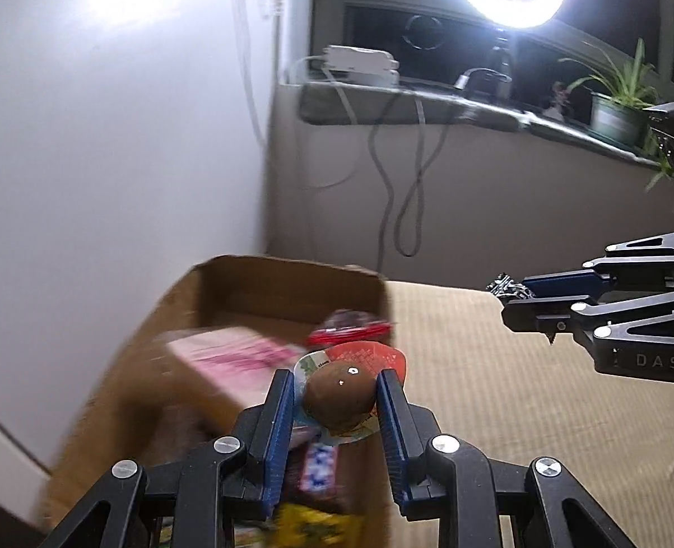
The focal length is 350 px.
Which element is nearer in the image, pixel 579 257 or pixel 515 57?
pixel 579 257

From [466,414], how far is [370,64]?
62.6cm

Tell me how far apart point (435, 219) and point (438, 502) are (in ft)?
2.132

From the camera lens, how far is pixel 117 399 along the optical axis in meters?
0.179

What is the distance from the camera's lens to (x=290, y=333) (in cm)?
30.6

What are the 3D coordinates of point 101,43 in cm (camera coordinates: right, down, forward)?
(-15.7, -15.7, 15.1)

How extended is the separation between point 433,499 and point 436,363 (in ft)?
0.786

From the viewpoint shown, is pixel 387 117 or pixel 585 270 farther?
pixel 387 117

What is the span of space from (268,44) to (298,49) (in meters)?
0.217

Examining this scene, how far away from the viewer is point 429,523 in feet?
0.559

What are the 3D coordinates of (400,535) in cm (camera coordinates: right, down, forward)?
(3.9, 16.0, 16.4)

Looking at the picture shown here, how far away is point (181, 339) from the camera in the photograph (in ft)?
0.677

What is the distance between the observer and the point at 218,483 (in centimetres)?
6.1

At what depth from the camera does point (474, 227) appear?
0.665 metres

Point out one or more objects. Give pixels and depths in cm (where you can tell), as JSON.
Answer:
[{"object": "red lid", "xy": [380, 359], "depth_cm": 13.5}, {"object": "white wall", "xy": [61, 142], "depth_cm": 14.8}, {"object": "ledge", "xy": [454, 106], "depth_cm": 54.5}, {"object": "cardboard box", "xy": [286, 283], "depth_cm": 30.6}, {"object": "plant", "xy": [619, 97]}]

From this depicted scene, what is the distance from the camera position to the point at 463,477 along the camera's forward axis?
0.062m

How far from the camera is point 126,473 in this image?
0.060 m
